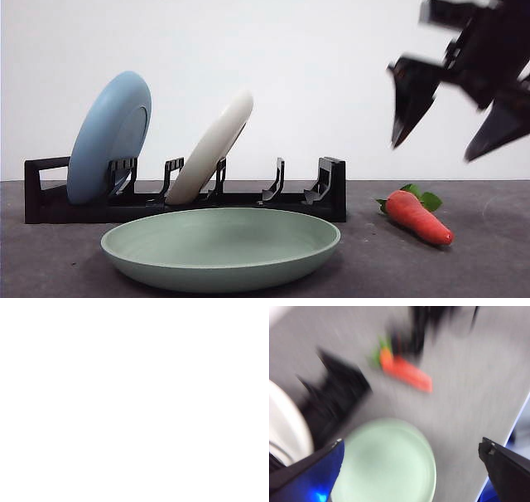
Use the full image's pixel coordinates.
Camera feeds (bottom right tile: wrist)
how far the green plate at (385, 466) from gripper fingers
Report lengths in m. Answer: approx. 0.28m
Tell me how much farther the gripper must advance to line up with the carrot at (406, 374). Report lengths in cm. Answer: approx. 34cm
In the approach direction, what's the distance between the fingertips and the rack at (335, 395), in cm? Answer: approx. 32cm
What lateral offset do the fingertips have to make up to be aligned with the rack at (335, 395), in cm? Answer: left by 18cm
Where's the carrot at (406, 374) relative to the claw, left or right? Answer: left
